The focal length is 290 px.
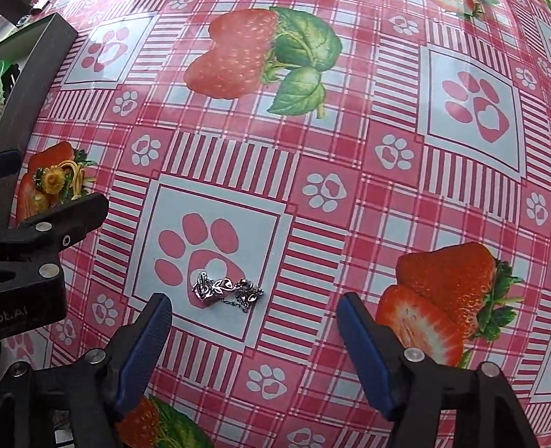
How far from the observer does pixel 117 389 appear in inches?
2.31

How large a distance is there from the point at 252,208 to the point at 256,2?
0.144 metres

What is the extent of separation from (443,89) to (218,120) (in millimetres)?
129

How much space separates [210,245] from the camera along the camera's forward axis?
136mm

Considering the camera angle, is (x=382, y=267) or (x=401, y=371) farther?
(x=382, y=267)

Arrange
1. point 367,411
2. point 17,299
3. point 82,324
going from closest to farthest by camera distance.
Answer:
point 17,299 → point 367,411 → point 82,324

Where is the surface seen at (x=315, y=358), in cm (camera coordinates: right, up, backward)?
(1.9, -6.2, -12.3)

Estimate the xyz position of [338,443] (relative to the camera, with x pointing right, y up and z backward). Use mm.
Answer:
(35, -112, -114)

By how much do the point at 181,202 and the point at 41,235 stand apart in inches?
2.85

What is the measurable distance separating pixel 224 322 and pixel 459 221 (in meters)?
0.125

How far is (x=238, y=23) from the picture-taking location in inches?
5.96

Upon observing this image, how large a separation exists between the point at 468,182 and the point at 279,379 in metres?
0.135

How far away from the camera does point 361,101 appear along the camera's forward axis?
136 millimetres

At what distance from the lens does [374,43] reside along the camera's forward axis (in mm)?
139

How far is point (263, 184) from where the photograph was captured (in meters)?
0.136

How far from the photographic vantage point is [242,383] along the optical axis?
125mm

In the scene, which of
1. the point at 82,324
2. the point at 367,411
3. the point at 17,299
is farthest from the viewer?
the point at 82,324

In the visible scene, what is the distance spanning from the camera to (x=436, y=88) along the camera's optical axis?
132mm

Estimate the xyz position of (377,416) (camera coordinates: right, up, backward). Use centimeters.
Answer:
(5.3, -9.5, -11.4)

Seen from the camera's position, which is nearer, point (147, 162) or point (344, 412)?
point (344, 412)

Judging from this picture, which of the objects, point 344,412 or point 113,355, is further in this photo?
point 344,412

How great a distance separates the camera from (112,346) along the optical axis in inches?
2.87

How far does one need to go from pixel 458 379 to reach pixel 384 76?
0.478 ft
